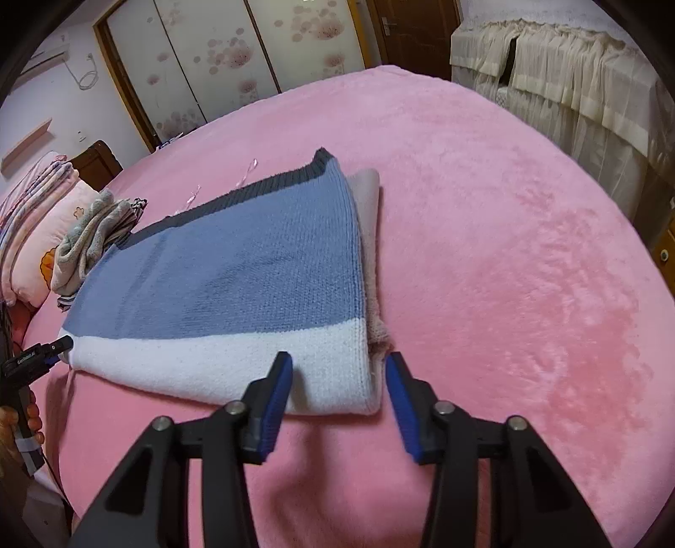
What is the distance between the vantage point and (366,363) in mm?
115

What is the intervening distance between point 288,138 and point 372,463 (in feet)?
1.601

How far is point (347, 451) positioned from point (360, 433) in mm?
12

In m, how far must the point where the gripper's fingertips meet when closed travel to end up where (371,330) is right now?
0.022

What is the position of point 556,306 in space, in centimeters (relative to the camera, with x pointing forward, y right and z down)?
(12.2, 13.9, 1.0)

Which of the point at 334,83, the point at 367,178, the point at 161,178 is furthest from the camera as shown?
the point at 334,83

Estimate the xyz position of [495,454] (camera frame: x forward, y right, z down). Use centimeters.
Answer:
(6.0, 5.1, 5.4)

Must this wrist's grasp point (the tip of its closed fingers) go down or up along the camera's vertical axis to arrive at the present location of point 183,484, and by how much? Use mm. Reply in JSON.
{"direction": "down", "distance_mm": 22}

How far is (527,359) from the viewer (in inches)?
4.42

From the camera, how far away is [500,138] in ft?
0.833

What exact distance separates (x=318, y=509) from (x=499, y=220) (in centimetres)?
23.3

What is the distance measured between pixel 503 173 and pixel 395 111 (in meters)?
0.262

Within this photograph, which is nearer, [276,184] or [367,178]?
[367,178]

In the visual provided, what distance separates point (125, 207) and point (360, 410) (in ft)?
1.981

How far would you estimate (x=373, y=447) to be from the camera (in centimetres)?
11.5

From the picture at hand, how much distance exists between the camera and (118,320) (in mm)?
194

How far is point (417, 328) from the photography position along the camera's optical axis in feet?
0.480

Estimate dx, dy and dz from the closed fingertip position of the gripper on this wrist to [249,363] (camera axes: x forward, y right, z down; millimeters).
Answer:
(1, -50, 3)

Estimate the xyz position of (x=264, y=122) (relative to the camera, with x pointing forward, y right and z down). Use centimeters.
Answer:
(59.2, -21.1, -47.3)

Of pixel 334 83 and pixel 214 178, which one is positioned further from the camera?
pixel 334 83

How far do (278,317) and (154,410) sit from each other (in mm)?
133

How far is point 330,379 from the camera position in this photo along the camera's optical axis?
115 millimetres

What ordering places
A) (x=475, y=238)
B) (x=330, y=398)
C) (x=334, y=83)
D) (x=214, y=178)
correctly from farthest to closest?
(x=334, y=83) > (x=214, y=178) > (x=475, y=238) > (x=330, y=398)

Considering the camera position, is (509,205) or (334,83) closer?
(509,205)

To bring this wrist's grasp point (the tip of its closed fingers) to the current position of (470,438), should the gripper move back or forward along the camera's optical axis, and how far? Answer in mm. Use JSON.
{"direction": "back", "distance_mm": 69}

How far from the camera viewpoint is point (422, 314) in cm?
15.0

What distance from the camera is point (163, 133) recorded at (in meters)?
1.708
